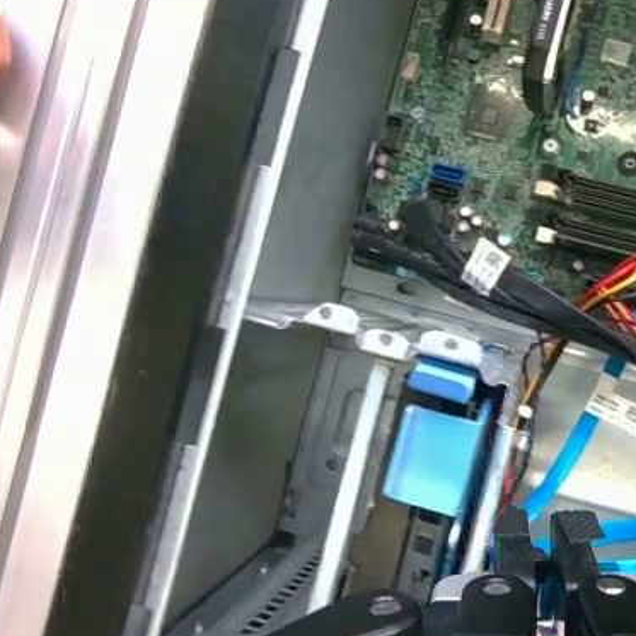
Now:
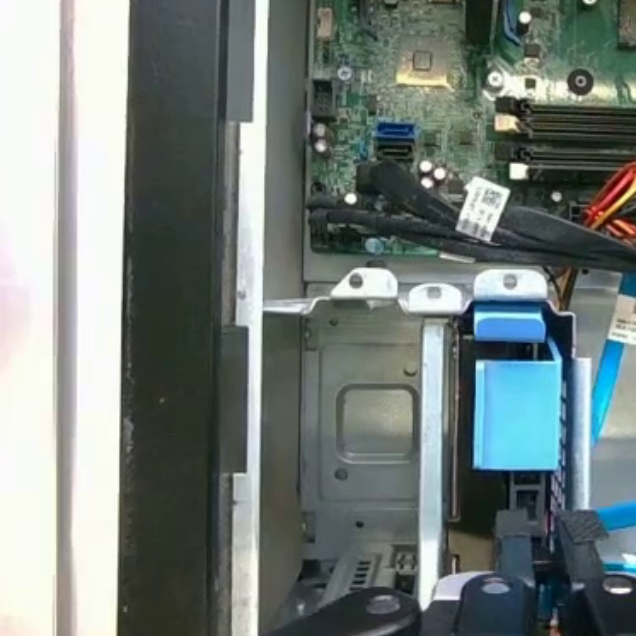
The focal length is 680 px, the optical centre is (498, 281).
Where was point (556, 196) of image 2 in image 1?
[577, 265]
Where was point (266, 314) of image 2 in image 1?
[245, 322]
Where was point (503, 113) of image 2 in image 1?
[545, 179]
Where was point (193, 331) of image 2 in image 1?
[180, 324]
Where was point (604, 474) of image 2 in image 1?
hidden
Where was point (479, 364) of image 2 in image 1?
[410, 408]
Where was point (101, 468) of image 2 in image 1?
hidden
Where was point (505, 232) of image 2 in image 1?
[501, 292]
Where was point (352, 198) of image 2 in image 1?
[395, 225]
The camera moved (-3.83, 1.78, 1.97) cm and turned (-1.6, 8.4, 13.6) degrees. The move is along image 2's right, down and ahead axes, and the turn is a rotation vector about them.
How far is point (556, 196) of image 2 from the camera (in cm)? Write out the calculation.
Match in image 1: (577, 265)
Lens distortion: small
With the camera's turn undone = (577, 265) rotated by (1.6, -8.4, -13.6) degrees = (470, 240)
Disparity in x = 470 − 556 = -86 px
Pixels from centre = 470 − 498 = -28 px
Depth = (focal length × move right − pixels from centre × move ahead) ÷ disparity = (680 × (-3.83) − (-28) × 1.97) ÷ (-86) = (-2604.4 − (-55.16)) ÷ (-86) = -2549.24 ÷ (-86) = 29.6 cm
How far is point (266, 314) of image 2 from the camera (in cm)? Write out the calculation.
Match in image 1: (245, 322)
Lens distortion: small
With the camera's turn undone = (245, 322) rotated by (1.6, -8.4, -13.6) degrees = (142, 380)
Disparity in x = 142 − 266 = -124 px
Pixels from centre = 142 − 498 = -356 px
Depth = (focal length × move right − pixels from centre × move ahead) ÷ disparity = (680 × (-3.83) − (-356) × 1.97) ÷ (-124) = (-2604.4 − (-701.32)) ÷ (-124) = -1903.08 ÷ (-124) = 15.3 cm
